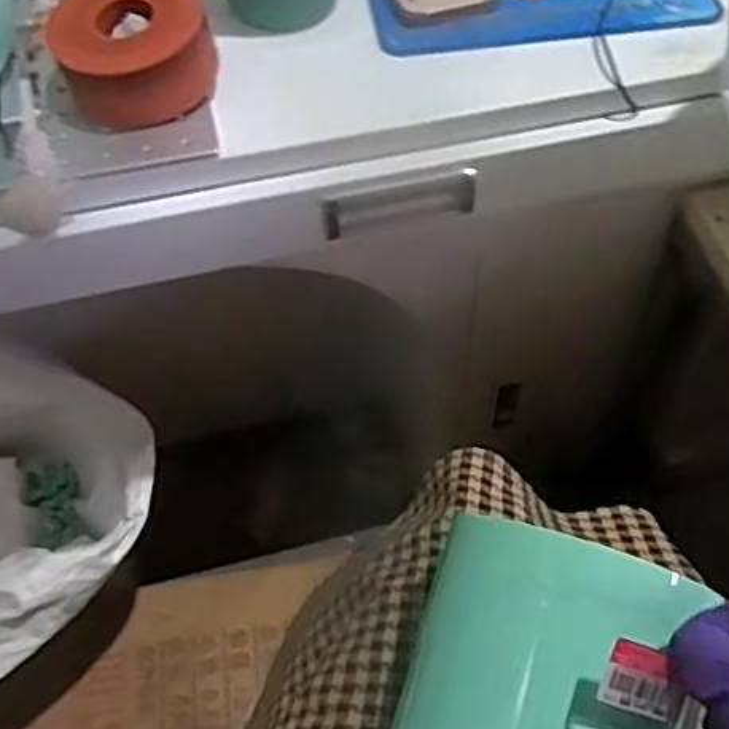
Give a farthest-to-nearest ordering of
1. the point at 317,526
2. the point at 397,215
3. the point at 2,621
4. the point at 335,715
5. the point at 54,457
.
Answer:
the point at 317,526, the point at 54,457, the point at 2,621, the point at 397,215, the point at 335,715

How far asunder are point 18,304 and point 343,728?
37.1 centimetres

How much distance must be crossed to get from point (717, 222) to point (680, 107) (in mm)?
105

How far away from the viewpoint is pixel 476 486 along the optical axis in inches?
21.40

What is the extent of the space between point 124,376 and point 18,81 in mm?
399

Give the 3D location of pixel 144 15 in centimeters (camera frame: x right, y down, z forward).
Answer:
(-14.2, -22.5, 58.0)

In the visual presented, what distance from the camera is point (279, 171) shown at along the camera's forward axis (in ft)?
1.95

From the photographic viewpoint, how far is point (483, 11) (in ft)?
2.12

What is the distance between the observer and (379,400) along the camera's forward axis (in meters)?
1.28

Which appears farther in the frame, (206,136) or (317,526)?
(317,526)

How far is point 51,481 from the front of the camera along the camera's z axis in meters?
1.03

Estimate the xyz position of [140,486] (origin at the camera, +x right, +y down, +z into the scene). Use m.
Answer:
(-0.205, 0.112, 0.835)

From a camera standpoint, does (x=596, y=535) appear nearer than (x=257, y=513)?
Yes

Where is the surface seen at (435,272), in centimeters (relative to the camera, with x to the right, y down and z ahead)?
(5.6, -7.3, 70.7)

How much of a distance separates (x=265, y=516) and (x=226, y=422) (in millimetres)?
194

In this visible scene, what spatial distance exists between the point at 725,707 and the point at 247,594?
725 mm

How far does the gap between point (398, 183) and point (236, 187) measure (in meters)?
0.11

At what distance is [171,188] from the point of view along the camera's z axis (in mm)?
578

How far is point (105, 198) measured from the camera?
0.57 metres

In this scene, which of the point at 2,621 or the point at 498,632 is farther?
the point at 2,621

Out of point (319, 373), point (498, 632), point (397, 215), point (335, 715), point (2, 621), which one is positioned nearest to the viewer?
point (498, 632)

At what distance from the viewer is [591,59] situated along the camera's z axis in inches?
24.11

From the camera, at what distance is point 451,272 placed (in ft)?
2.34
